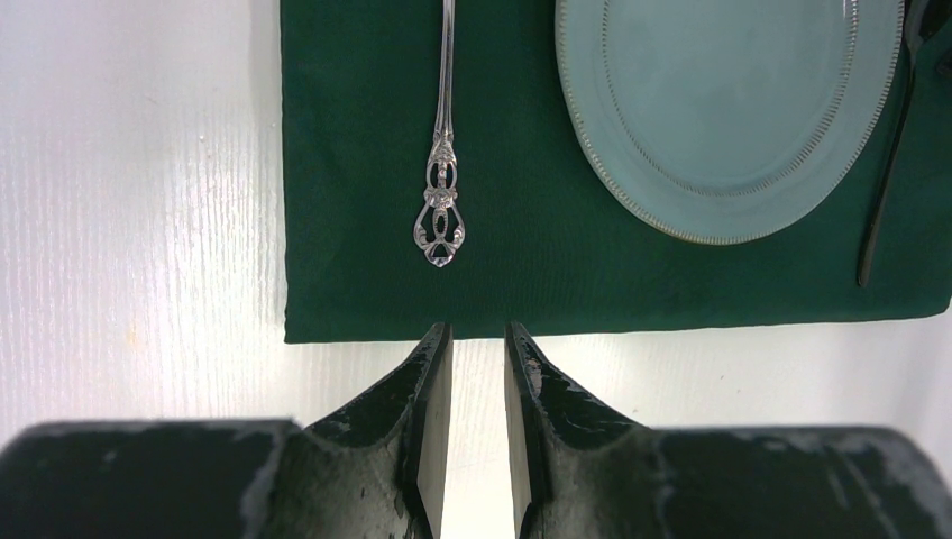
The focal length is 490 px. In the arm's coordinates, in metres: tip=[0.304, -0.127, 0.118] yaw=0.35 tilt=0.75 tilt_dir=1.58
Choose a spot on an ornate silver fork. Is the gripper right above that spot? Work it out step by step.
Ornate silver fork: pixel (441, 163)
Going straight down, the gripper lands at: (419, 274)
Error right in the image ≈ 0.011 m
Error up in the image ≈ 0.053 m
Image right, in the arm's axes = (cos(yaw), sin(yaw)) = (cos(0.35), sin(0.35)) = (0.939, 0.343)
Image up, in the arm's axes = (-sin(yaw), cos(yaw)) = (-0.343, 0.939)
Move = error right × image right + error up × image up = 0.011 × (0.939, 0.343) + 0.053 × (-0.343, 0.939) = (-0.008, 0.054) m
Target = tip + move = (0.304, -0.127) + (-0.008, 0.054) = (0.296, -0.073) m
Distance to move = √((-0.008)² + 0.054²) = 0.055 m
Lined up (within 0.02 m)? 0.055 ≥ 0.02, so no
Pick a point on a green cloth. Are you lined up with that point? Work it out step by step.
Green cloth: pixel (564, 266)
Going straight down, the gripper lands at: (419, 274)
Error right in the image ≈ 0.080 m
Error up in the image ≈ -0.002 m
Image right, in the arm's axes = (cos(yaw), sin(yaw)) = (cos(0.35), sin(0.35)) = (0.939, 0.343)
Image up, in the arm's axes = (-sin(yaw), cos(yaw)) = (-0.343, 0.939)
Move = error right × image right + error up × image up = 0.080 × (0.939, 0.343) + (-0.002) × (-0.343, 0.939) = (0.076, 0.026) m
Target = tip + move = (0.304, -0.127) + (0.076, 0.026) = (0.380, -0.101) m
Distance to move = √(0.076² + 0.026²) = 0.080 m
Lined up (within 0.02 m)? 0.080 ≥ 0.02, so no
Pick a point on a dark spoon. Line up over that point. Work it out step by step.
Dark spoon: pixel (917, 27)
Going straight down, the gripper lands at: (419, 274)
Error right in the image ≈ 0.318 m
Error up in the image ≈ 0.139 m
Image right, in the arm's axes = (cos(yaw), sin(yaw)) = (cos(0.35), sin(0.35)) = (0.939, 0.343)
Image up, in the arm's axes = (-sin(yaw), cos(yaw)) = (-0.343, 0.939)
Move = error right × image right + error up × image up = 0.318 × (0.939, 0.343) + 0.139 × (-0.343, 0.939) = (0.251, 0.240) m
Target = tip + move = (0.304, -0.127) + (0.251, 0.240) = (0.555, 0.113) m
Distance to move = √(0.251² + 0.240²) = 0.347 m
Lined up before moving (within 0.02 m)? 0.347 ≥ 0.02, so no
